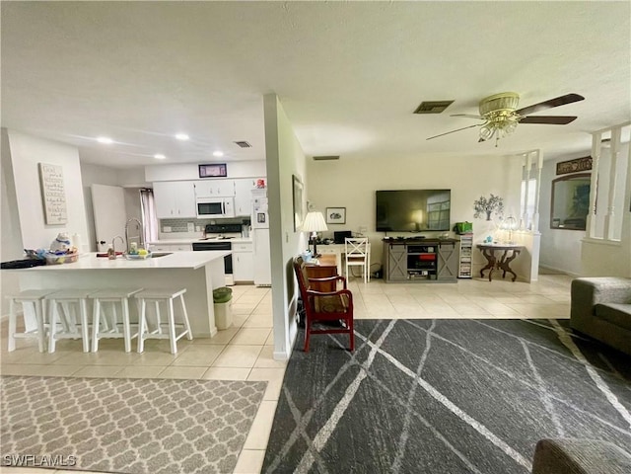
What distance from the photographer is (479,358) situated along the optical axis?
2.42 meters

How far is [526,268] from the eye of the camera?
4.87 m

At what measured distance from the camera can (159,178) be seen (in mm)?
5148

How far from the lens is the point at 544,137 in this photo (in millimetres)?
3863

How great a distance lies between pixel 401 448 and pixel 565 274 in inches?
233

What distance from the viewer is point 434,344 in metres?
2.69

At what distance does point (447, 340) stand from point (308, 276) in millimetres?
1678

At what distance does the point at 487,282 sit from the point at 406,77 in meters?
4.39

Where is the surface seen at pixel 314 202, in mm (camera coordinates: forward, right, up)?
(5516, -32, 731)

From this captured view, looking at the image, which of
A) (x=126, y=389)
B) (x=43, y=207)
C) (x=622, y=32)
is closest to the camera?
(x=622, y=32)

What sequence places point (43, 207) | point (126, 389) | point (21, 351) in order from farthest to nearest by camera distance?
point (43, 207) > point (21, 351) > point (126, 389)

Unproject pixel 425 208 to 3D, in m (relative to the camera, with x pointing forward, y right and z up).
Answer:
(5.29, 2.26, 0.58)

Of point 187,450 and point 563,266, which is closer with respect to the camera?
point 187,450

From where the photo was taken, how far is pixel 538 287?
4.49m

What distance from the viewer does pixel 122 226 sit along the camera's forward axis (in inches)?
216

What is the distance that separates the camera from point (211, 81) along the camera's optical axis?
203 centimetres

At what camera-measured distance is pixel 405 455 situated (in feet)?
4.87

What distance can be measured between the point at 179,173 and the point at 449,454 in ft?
18.5

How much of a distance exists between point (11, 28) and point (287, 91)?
165 cm

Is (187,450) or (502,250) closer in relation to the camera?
(187,450)

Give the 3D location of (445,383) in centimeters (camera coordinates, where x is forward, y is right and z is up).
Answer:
(209, 105, -119)

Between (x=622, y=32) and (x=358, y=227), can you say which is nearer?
(x=622, y=32)

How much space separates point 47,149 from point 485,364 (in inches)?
229
